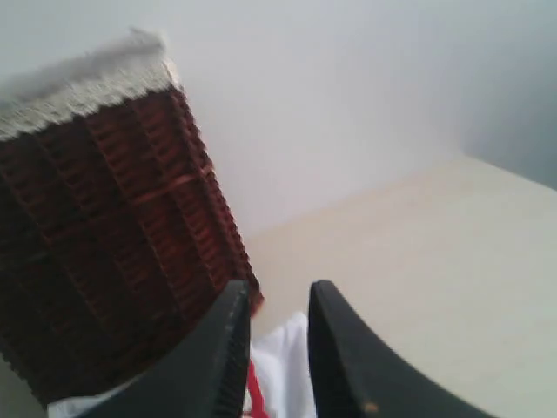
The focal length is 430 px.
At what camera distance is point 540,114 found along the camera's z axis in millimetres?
764

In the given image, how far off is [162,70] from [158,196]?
0.419 ft

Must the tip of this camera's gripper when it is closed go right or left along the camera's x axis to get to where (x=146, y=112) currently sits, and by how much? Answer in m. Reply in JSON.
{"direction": "left", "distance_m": 0.130}

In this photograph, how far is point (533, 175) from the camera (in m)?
0.82

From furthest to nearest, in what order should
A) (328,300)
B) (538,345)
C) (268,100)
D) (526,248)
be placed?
(268,100)
(526,248)
(538,345)
(328,300)

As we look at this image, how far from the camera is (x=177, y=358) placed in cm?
7.8

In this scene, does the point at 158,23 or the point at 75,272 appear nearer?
the point at 75,272

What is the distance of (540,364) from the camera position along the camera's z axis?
0.36 meters

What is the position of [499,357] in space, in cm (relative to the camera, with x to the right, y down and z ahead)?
(19.3, 14.3, 37.6)

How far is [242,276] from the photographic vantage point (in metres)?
0.52

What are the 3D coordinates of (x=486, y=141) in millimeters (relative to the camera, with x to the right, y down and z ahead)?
(372, -90, 767)

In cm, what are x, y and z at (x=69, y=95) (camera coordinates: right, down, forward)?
(-19.0, -8.8, 39.5)

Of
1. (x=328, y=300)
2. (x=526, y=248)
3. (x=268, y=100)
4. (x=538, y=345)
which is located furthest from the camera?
(x=268, y=100)

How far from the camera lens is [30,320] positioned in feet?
1.44

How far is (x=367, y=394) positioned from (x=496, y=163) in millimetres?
824

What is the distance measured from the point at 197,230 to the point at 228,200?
0.24 metres

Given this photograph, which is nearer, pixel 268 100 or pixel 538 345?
pixel 538 345

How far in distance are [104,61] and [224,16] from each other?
246 millimetres

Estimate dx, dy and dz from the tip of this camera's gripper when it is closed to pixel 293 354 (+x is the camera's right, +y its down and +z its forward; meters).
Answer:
(0.014, 0.124, 0.297)

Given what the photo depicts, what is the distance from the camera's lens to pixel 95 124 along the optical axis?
408 mm

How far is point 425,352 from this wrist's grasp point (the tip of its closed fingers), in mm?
336

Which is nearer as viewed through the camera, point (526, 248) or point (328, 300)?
point (328, 300)

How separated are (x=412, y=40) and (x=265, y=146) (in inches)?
11.03

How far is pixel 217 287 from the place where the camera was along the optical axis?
0.51 metres

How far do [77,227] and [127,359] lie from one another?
0.17 m

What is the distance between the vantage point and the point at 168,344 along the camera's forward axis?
509 millimetres

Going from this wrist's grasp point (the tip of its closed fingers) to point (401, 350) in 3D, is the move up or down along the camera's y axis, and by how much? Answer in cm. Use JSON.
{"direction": "down", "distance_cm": 11.8}
